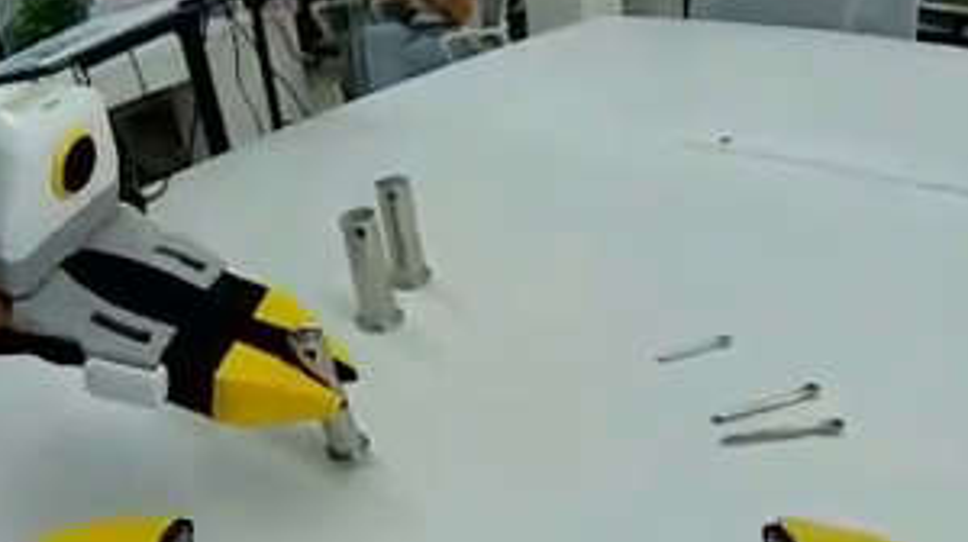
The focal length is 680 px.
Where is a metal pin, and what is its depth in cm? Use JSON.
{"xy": [359, 224], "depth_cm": 34.2}
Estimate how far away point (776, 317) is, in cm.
31.9
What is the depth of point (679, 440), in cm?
25.7
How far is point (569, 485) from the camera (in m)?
0.247
